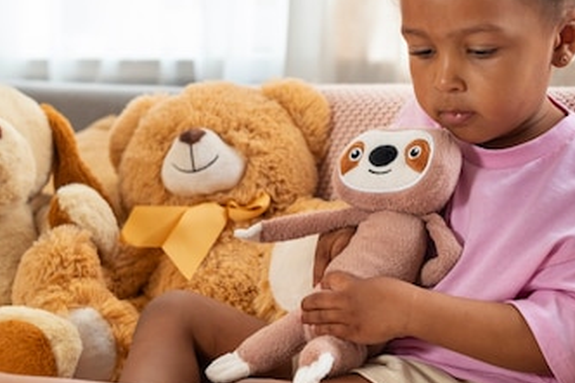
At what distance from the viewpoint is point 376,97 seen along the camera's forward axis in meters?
1.52

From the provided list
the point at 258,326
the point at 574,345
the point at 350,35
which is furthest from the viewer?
the point at 350,35

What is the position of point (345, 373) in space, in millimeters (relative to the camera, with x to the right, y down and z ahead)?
(56, 175, 1150)

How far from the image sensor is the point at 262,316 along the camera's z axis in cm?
137

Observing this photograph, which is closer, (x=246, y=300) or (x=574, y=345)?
(x=574, y=345)

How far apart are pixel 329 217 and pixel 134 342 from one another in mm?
241

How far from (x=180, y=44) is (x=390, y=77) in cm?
43

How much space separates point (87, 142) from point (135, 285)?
32cm

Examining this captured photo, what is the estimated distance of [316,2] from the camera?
2025 mm

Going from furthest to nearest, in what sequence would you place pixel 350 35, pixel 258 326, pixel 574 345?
1. pixel 350 35
2. pixel 258 326
3. pixel 574 345

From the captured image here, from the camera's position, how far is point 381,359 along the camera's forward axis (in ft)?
3.87

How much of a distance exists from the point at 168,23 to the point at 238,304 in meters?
0.92

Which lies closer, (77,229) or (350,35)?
(77,229)

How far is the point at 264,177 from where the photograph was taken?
4.77 ft

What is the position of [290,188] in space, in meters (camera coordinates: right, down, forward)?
(0.00, 0.00, 1.46)

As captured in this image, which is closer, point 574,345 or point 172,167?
point 574,345

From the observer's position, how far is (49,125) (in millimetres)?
1542

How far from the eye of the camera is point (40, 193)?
1562 millimetres

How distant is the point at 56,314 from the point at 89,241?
11 cm

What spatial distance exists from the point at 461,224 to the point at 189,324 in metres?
0.31

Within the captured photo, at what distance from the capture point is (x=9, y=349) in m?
1.29

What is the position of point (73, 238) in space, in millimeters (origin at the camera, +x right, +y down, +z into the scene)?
(-253, 55, 1422)

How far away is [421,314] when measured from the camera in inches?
43.9
